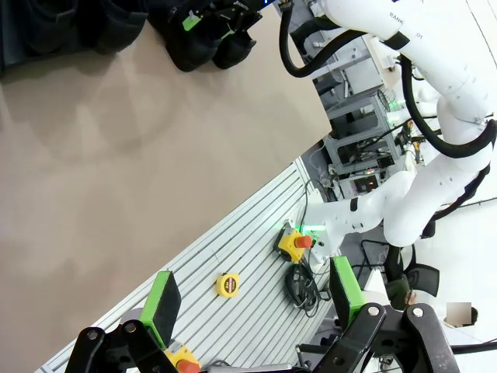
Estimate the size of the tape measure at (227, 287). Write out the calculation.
Real size ≈ 5.9 cm
Endpoints: (227, 273), (227, 297)
Size in pixels = 297 - 273 = 24 px
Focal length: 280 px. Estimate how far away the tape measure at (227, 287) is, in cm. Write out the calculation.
Distance from the camera = focal length × real size / size in pixels = 280 × 5.9 / 24 = 68.8 cm
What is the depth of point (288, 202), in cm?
93.8
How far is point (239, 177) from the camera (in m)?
0.600
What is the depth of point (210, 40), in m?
0.481
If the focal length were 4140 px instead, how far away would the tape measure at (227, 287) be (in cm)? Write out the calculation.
Distance from the camera = focal length × real size / size in pixels = 4140 × 5.9 / 24 = 1017.8 cm
